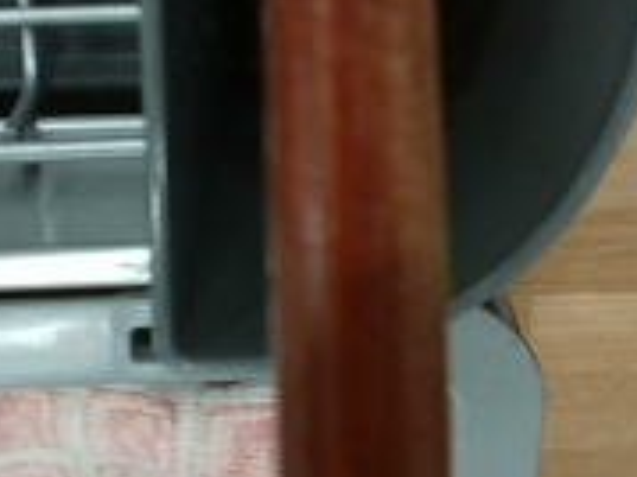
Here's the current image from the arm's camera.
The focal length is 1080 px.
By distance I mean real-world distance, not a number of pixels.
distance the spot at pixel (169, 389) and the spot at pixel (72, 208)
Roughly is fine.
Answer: 38 mm
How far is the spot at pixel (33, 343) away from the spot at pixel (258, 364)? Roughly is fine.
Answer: 51 mm
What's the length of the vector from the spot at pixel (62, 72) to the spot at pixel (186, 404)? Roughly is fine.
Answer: 80 mm
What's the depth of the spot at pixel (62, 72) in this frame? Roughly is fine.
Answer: 227 mm
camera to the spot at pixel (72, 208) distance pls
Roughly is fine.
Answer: 175 mm
